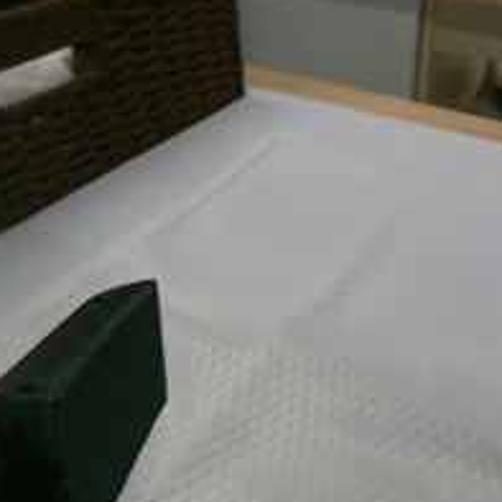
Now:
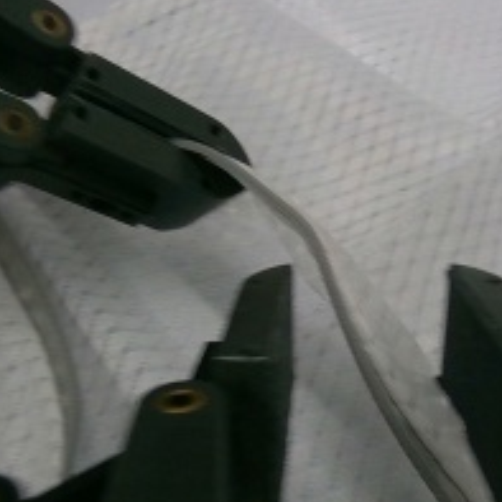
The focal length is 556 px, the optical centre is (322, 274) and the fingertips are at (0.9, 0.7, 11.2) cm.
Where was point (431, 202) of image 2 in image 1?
[225, 411]
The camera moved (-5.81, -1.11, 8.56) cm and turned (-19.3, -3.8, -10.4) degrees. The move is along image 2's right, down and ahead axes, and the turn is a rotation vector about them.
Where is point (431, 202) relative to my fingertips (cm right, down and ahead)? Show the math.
Match in image 1: (225, 411)
Lens distortion: small
Without the rotation = (225, 411) rotated by (19.3, 3.8, 10.4) degrees = (259, 206)
Parallax in x = 259 - 431 = -172 px
Pixels from centre = 259 - 322 = -63 px
Depth = (focal length * move right - pixels from centre * move ahead) / parallax = (556 * (-5.81) - (-63) * 8.56) / (-172) = (-3230.36 - (-539.28)) / (-172) = -2691.08 / (-172) = 15.6 cm
Right of the camera = (x - centre x) * depth / focal length = (431 - 322) * 15.6 / 556 = 3.1 cm
Down from the camera = (y - centre y) * depth / focal length = (202 - 274) * 15.6 / 556 = -2.0 cm
From the fingertips = (right, down, depth) - fingertips = (3.1, -2.0, 15.6) - (0.9, 0.7, 11.2) = (2.2, -2.7, 4.4) cm
Would closing now pinch that exact spot? no
